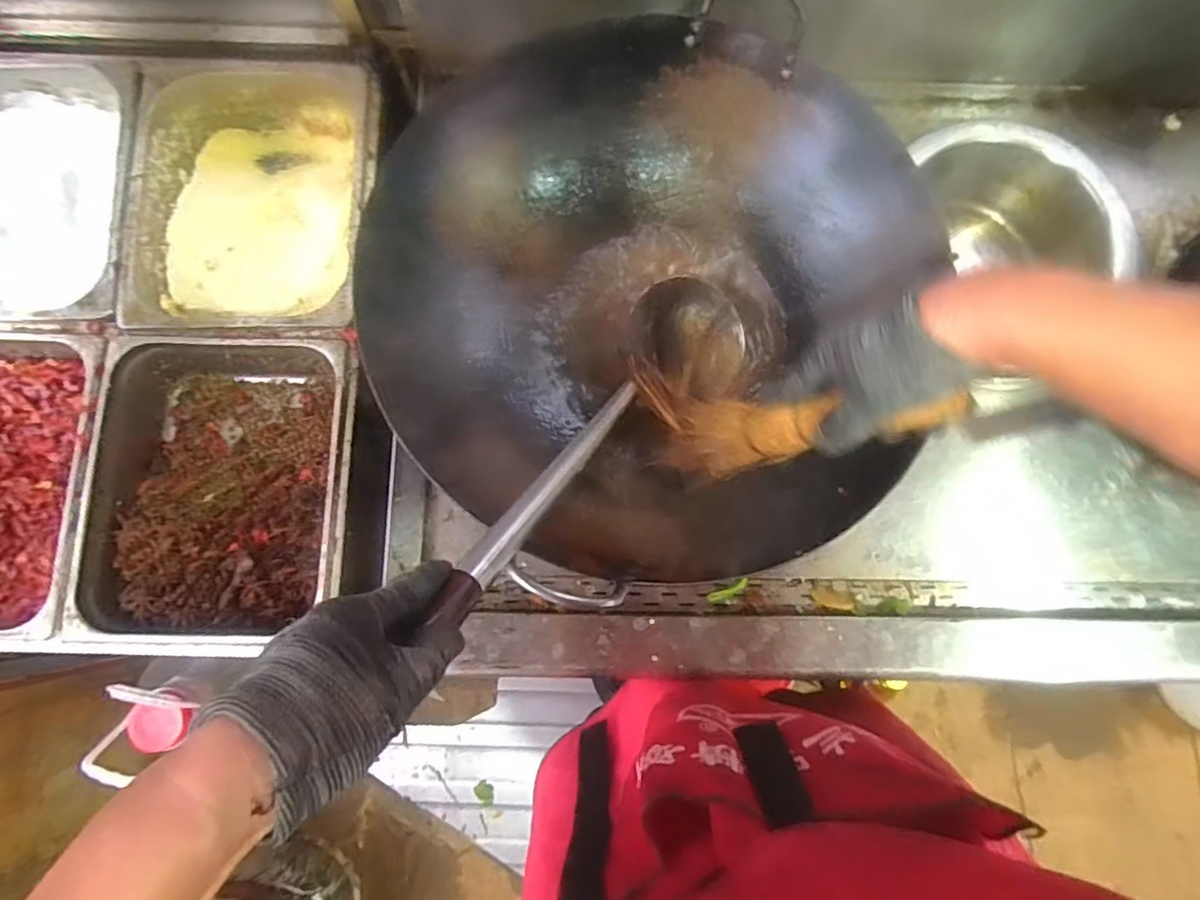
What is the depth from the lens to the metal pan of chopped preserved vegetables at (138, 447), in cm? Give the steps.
Edges: (207, 338), (207, 655)
Actual size across the line of sight ≈ 34.9 cm
Apparent size = 655 - 338 = 317 px
Focal length ≈ 620 px
Distance = focal length · actual size / apparent size = 620 · 34.9 / 317 = 68.3 cm
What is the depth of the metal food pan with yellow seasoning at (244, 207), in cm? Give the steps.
Edges: (242, 63), (242, 328)
Actual size across the line of sight ≈ 31.7 cm
Apparent size = 328 - 63 = 265 px
Distance = focal length · actual size / apparent size = 620 · 31.7 / 265 = 74.2 cm
